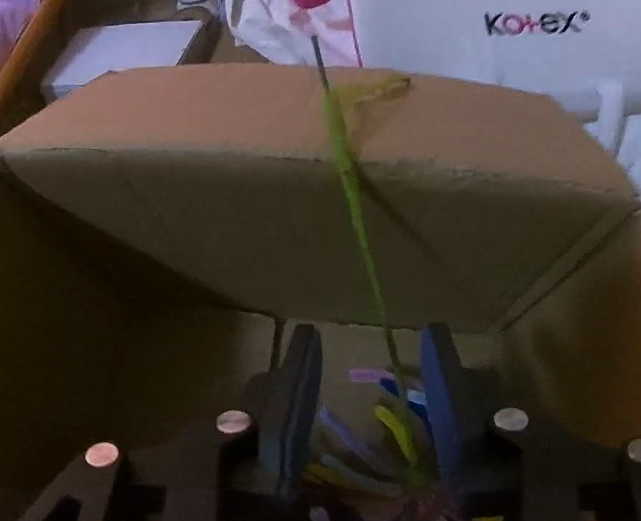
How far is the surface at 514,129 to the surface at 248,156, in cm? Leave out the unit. 11.1
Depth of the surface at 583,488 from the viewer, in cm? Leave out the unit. 6.0
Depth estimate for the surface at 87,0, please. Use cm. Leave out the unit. 74.6
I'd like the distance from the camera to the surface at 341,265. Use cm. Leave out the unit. 21.8
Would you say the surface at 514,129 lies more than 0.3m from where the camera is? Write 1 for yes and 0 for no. 0
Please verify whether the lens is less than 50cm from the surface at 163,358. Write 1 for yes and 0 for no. 1
